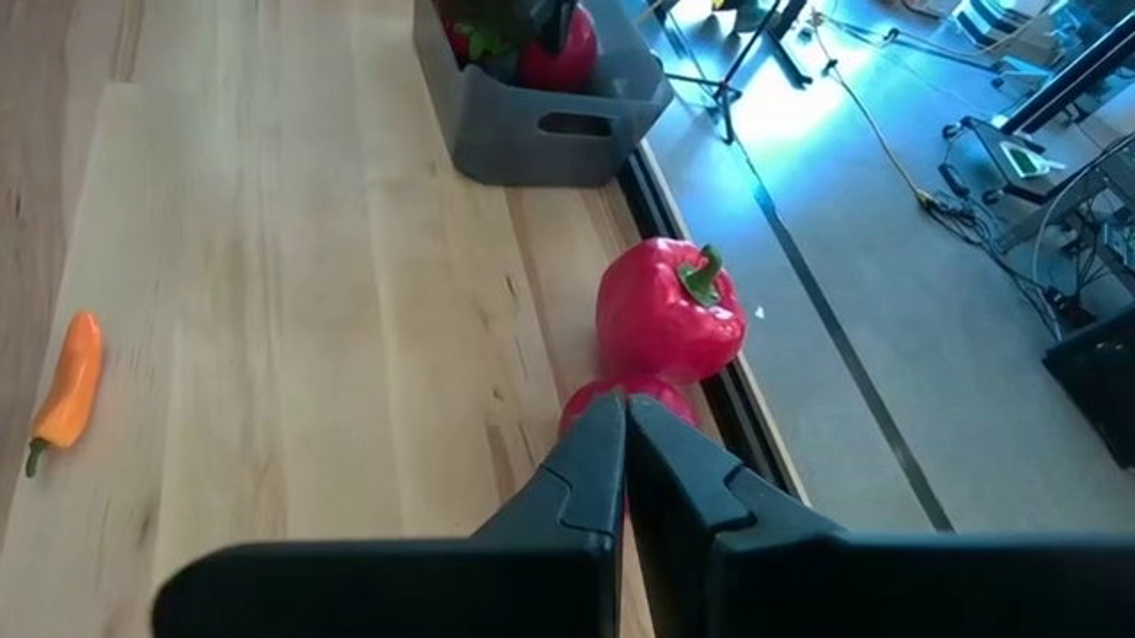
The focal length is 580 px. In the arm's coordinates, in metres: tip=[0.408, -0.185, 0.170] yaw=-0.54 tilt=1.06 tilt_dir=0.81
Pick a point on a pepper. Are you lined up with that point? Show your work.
Pepper: at (667, 309)
Where the gripper would land, going straight down: (448, 604)
Error right in the picture ~ 0.074 m
Error up in the picture ~ 0.124 m
Picture right, in the arm's axes = (cos(yaw), sin(yaw)) = (cos(-0.54), sin(-0.54)) = (0.858, -0.514)
Picture up, in the arm's axes = (-sin(yaw), cos(yaw)) = (0.514, 0.858)
Move = error right * picture right + error up * picture up = 0.074 * (0.858, -0.514) + 0.124 * (0.514, 0.858) = (0.127, 0.068) m
Target = tip + move = (0.408, -0.185) + (0.127, 0.068) = (0.535, -0.117) m
Length of the move = sqrt(0.127**2 + 0.068**2) = 0.144 m
Lined up (within 0.02 m)? 0.144 >= 0.02, so no
